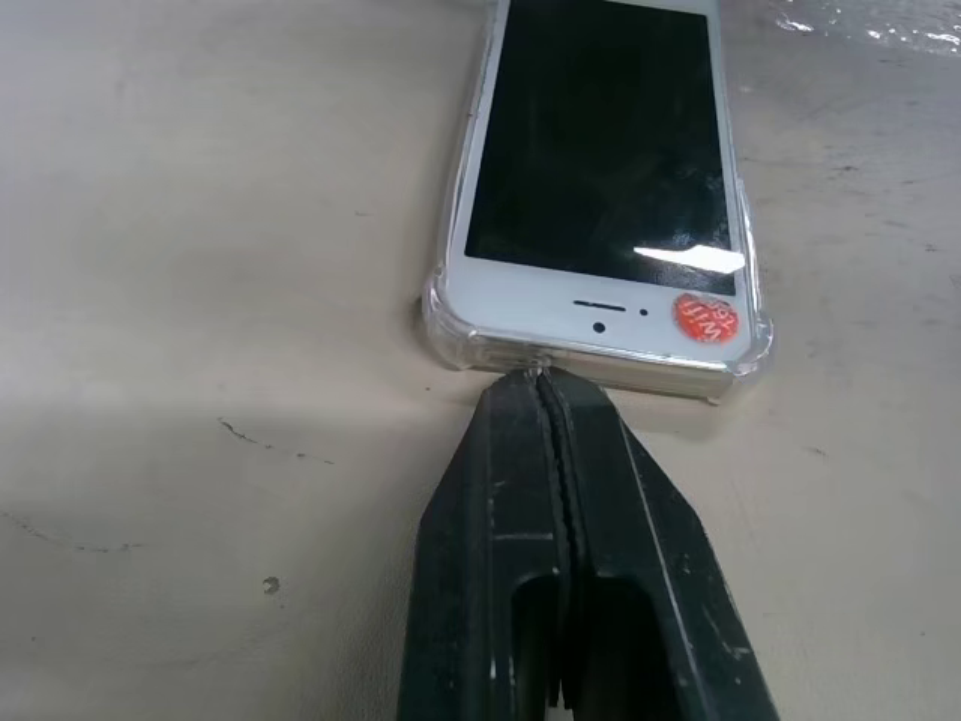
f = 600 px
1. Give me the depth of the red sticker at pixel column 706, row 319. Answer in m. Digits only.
0.107
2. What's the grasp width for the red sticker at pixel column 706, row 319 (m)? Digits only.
0.012
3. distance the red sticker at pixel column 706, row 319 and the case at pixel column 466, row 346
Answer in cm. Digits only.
4.4
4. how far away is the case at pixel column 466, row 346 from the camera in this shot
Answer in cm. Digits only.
10.3
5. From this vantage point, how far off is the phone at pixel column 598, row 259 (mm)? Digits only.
112
